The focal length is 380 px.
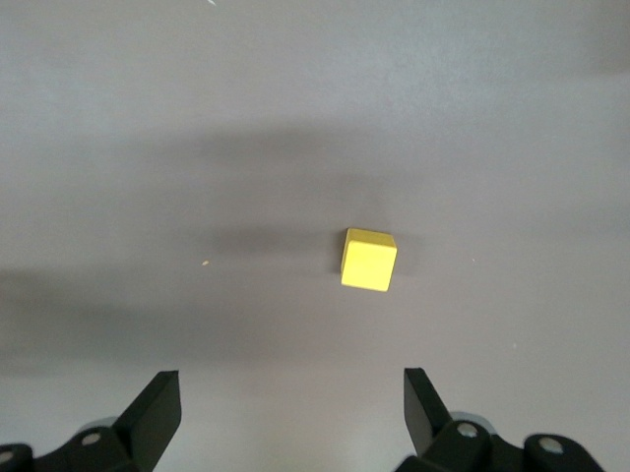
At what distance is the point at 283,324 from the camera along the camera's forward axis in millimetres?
481

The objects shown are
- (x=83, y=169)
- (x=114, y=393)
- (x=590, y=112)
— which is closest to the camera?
(x=590, y=112)

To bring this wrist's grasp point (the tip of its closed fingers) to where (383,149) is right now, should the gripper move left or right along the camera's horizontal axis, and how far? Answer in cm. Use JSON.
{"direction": "right", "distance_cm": 8.0}

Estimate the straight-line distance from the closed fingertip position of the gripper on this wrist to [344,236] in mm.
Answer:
283

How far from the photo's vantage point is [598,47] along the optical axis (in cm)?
35.6

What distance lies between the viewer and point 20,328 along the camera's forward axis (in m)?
0.512

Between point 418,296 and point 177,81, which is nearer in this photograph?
point 177,81

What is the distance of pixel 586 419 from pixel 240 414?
1.522 feet

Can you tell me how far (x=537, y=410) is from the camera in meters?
0.498

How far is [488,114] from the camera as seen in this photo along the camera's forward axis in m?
0.382

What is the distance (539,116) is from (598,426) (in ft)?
1.369

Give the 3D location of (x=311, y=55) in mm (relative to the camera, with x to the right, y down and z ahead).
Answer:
(-6, -180, 375)

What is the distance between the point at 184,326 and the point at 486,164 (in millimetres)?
411

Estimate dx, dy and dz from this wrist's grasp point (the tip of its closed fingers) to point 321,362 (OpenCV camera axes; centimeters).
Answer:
(1.6, 10.3, 33.3)

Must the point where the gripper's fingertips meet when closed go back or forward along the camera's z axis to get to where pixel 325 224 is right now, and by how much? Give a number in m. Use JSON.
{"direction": "forward", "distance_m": 0.270}

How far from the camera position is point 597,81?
14.37 inches

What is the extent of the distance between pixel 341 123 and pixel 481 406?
0.409 metres

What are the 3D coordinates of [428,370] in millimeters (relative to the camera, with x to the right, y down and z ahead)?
(143, 171, 489)

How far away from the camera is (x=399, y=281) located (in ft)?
1.479

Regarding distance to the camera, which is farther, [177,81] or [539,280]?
[539,280]

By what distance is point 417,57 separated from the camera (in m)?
0.369

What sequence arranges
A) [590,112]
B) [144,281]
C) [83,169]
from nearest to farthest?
1. [590,112]
2. [83,169]
3. [144,281]

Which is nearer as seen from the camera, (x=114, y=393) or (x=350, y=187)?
(x=350, y=187)

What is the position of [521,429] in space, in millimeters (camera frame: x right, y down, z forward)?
(275, 260, 510)

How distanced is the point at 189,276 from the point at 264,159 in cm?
17.5

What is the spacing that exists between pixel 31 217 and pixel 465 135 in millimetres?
509

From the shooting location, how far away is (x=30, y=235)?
464 mm
